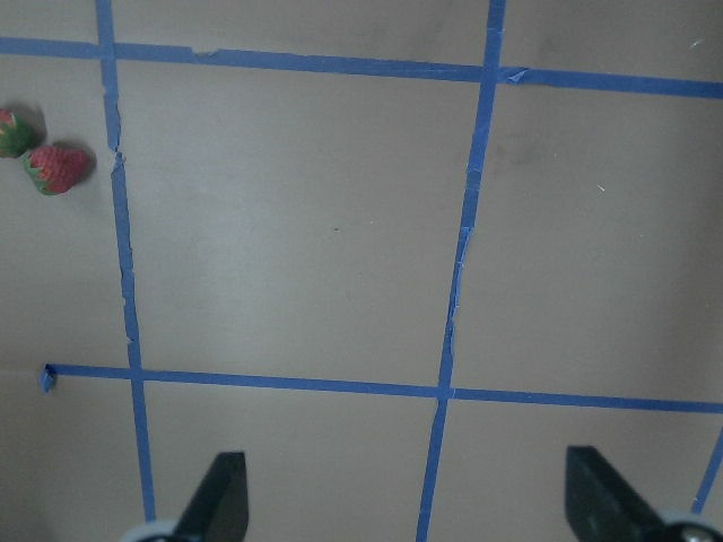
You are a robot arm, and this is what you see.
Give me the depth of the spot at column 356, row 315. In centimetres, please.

39.6

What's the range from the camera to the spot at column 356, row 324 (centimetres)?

39.8

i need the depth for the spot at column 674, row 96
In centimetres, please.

33.9

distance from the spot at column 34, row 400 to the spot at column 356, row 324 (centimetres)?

27.2

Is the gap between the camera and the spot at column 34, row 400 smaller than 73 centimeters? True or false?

true

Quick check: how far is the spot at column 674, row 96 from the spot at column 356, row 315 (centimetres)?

26.0

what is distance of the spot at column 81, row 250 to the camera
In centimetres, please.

38.0

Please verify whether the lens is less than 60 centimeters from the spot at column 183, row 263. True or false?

true

